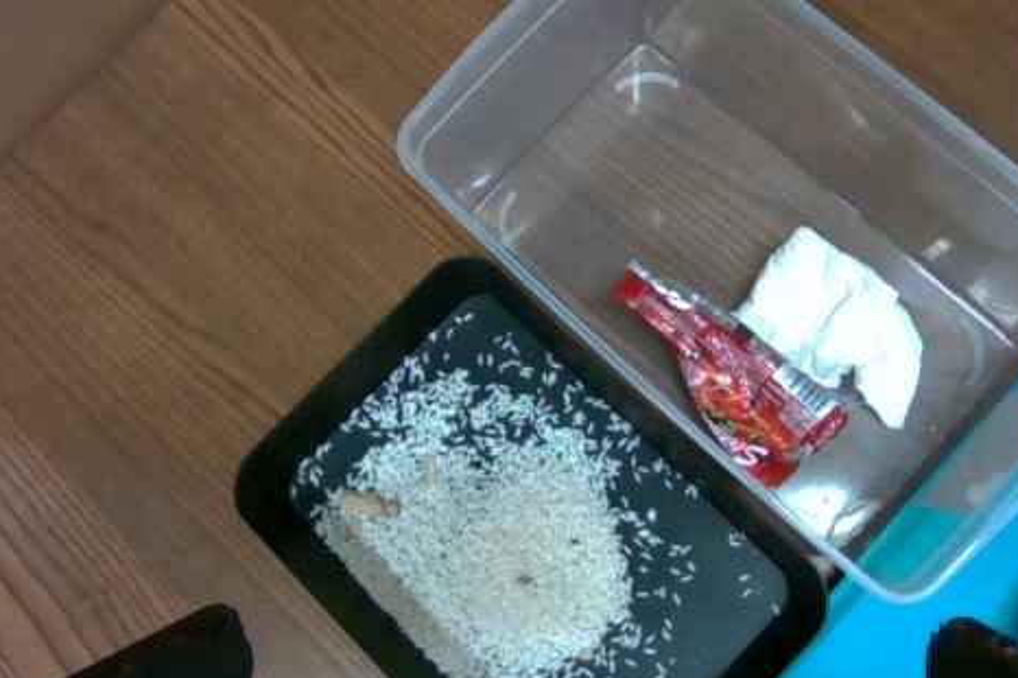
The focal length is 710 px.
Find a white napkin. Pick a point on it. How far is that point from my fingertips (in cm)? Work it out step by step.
Where the fingertips would meet: pixel (585, 648), depth ≈ 9.5 cm
White napkin: pixel (820, 309), depth ≈ 37.2 cm
Forward = object depth − fingertip depth = 37.2 − 9.5 = 27.7 cm
Right of the fingertips ≈ 12.0 cm
Down from the fingertips ≈ -7.9 cm
Distance = √(forward² + right² + down²) = √(27.7² + 12.0² + (-7.9)²) = 31.2 cm
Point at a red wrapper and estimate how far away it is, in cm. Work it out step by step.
Position in the image: (776, 416)
Opposite edges: (621, 281), (813, 452)
Size in the image = √((813 − 621)² + (452 − 281)²) = 257 px
True size ≈ 13.3 cm
Depth = focal length × true size / size in the image = 710 × 13.3 / 257 = 36.7 cm
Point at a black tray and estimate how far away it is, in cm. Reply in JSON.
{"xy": [743, 670], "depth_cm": 37.6}
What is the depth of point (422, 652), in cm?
39.2
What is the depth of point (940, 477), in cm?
37.1
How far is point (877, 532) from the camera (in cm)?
38.6
